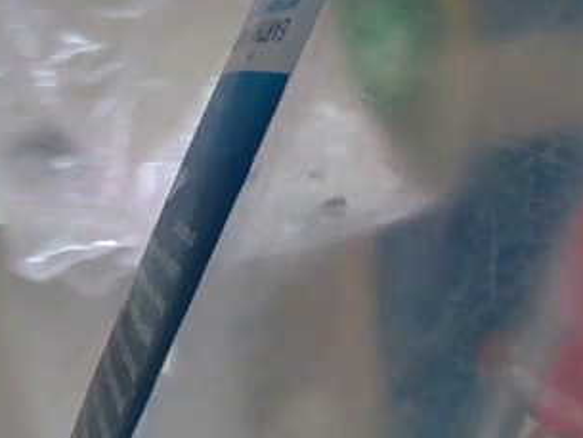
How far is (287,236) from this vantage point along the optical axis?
0.07 metres

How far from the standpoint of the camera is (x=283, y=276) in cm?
6.9

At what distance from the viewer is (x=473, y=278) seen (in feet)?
0.25

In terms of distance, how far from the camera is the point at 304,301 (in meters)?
0.07

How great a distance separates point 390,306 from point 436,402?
0.42 inches

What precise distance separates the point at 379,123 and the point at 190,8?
0.07 m

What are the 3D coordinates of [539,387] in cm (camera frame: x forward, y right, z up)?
(7.4, 2.4, -1.6)

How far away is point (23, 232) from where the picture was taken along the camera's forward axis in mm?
212

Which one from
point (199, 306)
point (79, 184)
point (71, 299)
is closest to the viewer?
point (199, 306)

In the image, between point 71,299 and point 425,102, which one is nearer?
point 425,102

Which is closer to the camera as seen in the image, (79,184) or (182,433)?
(182,433)

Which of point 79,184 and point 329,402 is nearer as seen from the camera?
point 329,402

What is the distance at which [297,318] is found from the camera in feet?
0.23

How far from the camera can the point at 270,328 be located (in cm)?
6.9

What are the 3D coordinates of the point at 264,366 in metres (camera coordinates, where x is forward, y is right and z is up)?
(0.069, -0.003, -0.014)

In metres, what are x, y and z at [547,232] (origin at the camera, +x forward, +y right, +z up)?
(0.077, 0.026, -0.001)

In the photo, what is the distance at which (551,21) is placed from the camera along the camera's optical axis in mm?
82

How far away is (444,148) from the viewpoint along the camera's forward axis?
0.08 metres

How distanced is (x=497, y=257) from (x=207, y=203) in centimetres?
3.0

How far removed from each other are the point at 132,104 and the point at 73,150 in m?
0.02

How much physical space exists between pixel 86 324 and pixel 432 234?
1.631 feet

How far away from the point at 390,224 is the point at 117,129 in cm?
9.3

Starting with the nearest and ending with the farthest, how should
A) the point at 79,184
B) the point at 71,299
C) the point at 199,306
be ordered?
the point at 199,306
the point at 79,184
the point at 71,299
